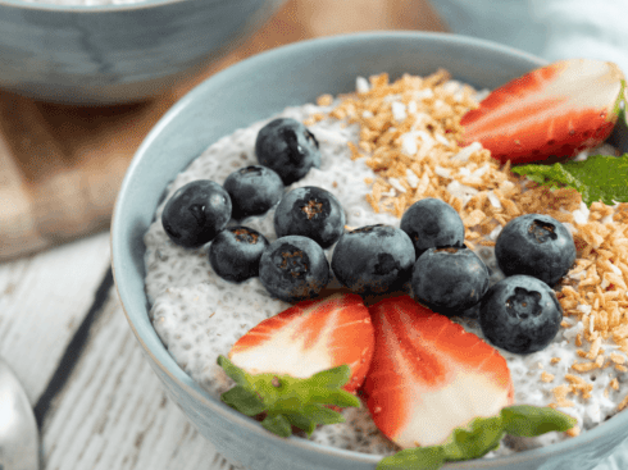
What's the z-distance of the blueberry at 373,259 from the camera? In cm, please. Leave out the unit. 27.6
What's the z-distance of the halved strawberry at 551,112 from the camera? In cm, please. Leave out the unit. 30.4
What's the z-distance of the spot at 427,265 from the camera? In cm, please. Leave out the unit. 27.5
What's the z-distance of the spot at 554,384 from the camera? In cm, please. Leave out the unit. 26.8
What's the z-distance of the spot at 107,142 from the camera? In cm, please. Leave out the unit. 37.0
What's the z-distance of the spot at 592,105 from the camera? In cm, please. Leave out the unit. 30.3
